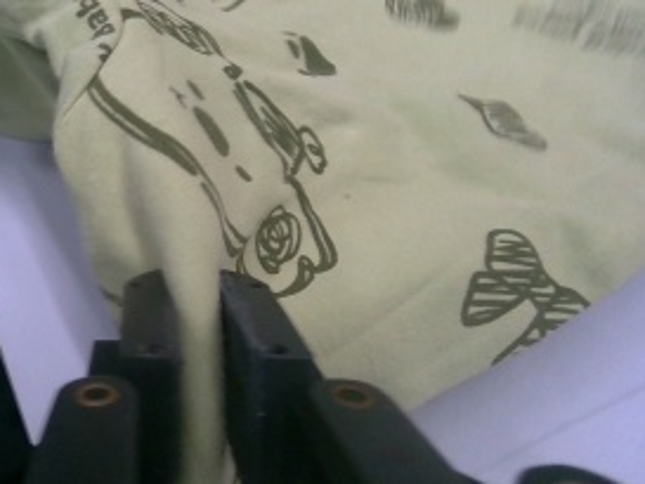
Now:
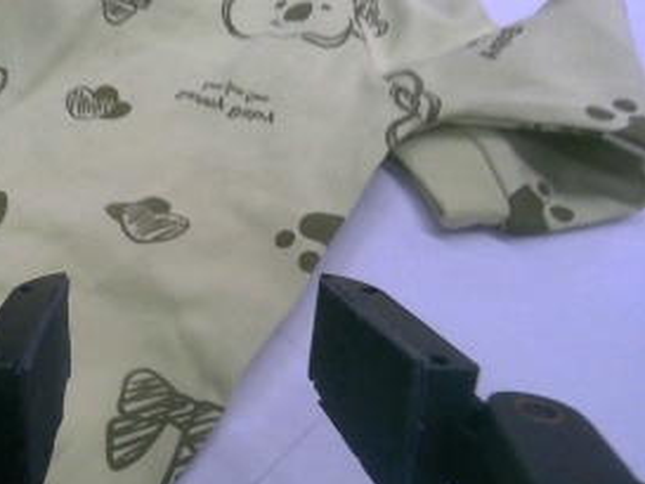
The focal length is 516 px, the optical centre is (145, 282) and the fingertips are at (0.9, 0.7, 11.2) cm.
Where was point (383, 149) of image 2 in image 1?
out of view
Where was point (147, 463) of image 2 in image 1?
[495, 330]
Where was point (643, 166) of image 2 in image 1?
out of view
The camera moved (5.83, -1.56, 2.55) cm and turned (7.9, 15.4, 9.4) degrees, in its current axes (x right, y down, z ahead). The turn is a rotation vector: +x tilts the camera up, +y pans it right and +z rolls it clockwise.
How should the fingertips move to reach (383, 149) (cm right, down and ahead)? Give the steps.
Same point in image 1: out of view, so can't triangulate
Depth by eye ≈ 19.5 cm
Right of the camera = (x - centre x) · depth / focal length = (383 - 145) · 19.5 / 516 = 9.0 cm
Down from the camera = (y - centre y) · depth / focal length = (149 - 282) · 19.5 / 516 = -5.0 cm
Offset = (right, down, depth) - fingertips = (9.0, -5.0, 19.5) - (0.9, 0.7, 11.2) = (8.1, -5.7, 8.3) cm
Between the fingers? no
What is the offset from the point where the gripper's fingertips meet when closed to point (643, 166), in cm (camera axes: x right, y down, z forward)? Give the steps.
Same point in image 1: out of view, so can't triangulate
Depth by eye ≈ 17.7 cm
Right of the camera = (x - centre x) · depth / focal length = (643 - 145) · 17.7 / 516 = 17.1 cm
Down from the camera = (y - centre y) · depth / focal length = (166 - 282) · 17.7 / 516 = -4.0 cm
Offset = (right, down, depth) - fingertips = (17.1, -4.0, 17.7) - (0.9, 0.7, 11.2) = (16.2, -4.7, 6.5) cm
Between the fingers? no
